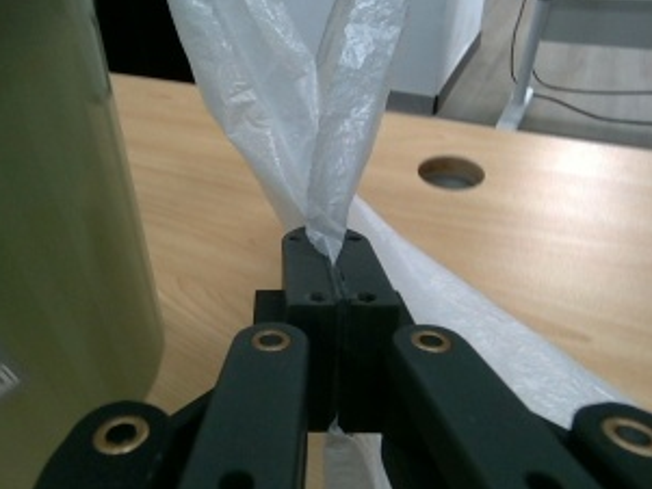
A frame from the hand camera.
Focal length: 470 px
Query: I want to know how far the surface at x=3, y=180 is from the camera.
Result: It's about 0.118 meters away.
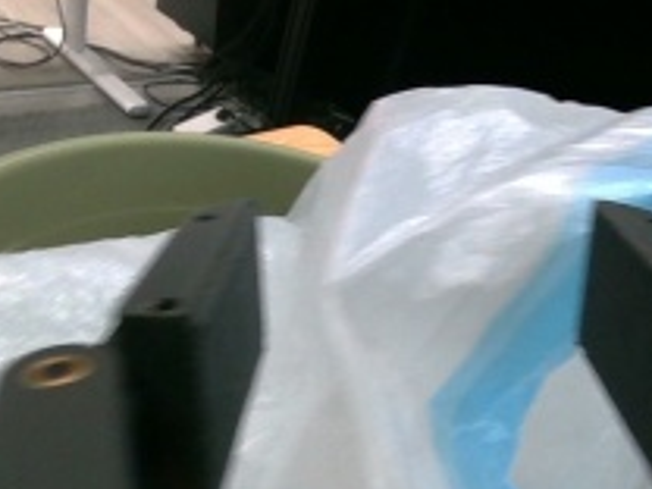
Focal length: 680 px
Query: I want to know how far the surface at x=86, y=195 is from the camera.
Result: It's about 0.257 meters away.
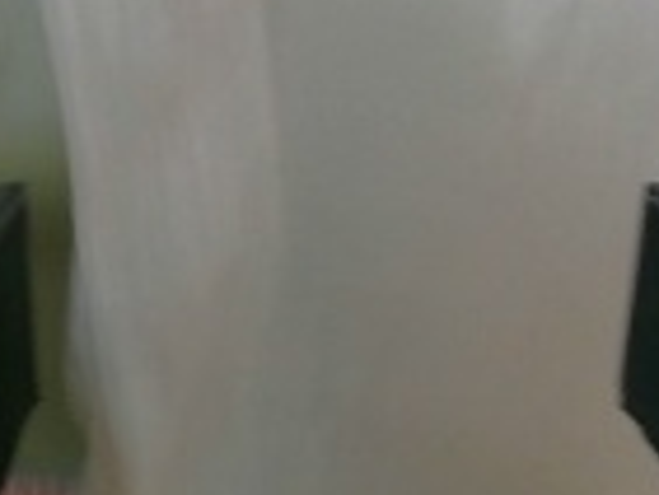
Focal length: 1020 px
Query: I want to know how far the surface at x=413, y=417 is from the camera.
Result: It's about 0.170 meters away.
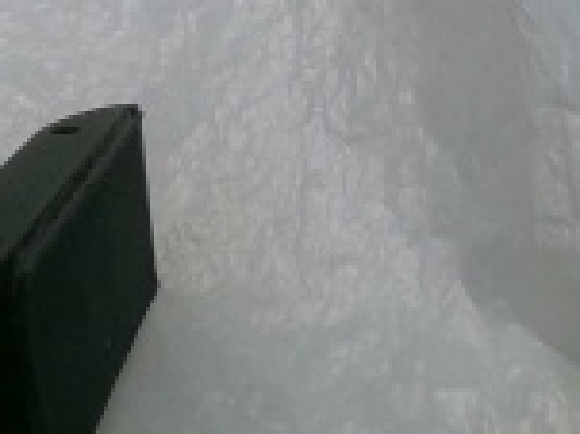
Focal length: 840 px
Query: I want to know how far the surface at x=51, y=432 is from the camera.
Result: It's about 0.085 meters away.
